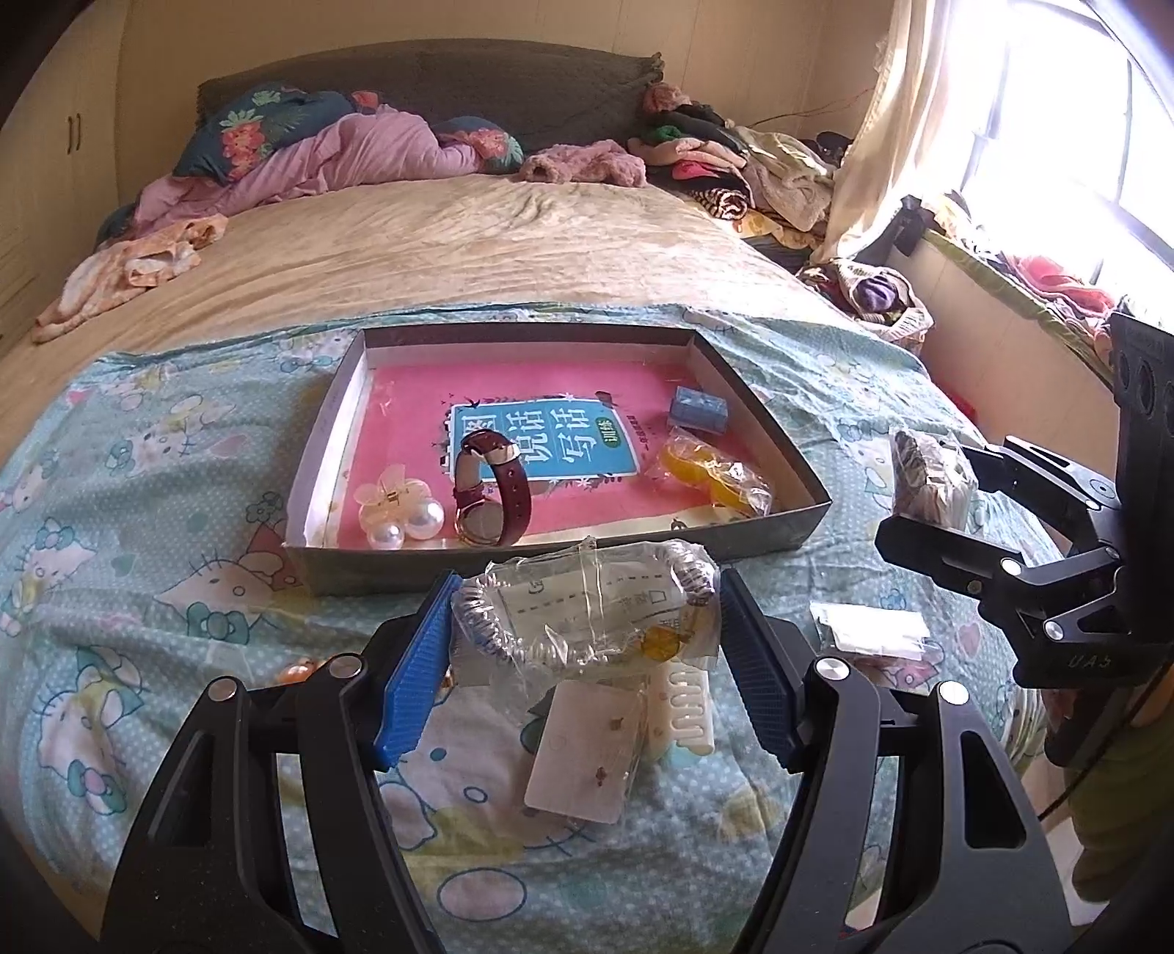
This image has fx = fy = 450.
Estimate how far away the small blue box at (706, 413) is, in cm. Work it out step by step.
Physical size: about 4.4 cm
Endpoints: (670, 404), (728, 419)
Size in pixels = sqrt((728 - 670)^2 + (419 - 404)^2) = 60 px
Distance = focal length * physical size / size in pixels = 450 * 4.4 / 60 = 33.0 cm
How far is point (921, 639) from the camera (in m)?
0.213
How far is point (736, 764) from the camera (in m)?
0.171
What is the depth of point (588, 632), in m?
0.103
